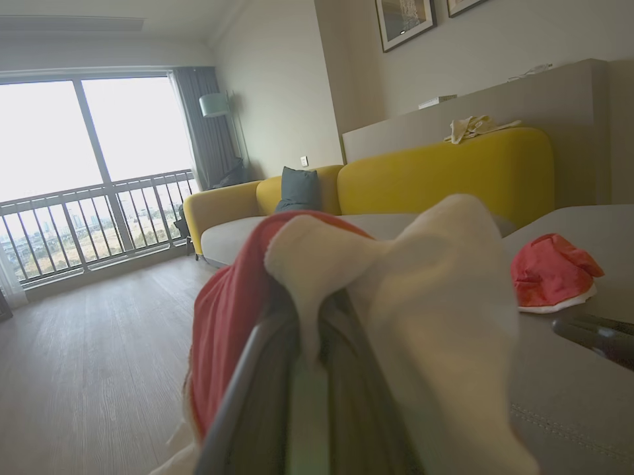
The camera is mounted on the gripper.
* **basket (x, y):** Basket not found.
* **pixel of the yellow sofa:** [446, 171]
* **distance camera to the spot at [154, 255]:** 3.25 m.
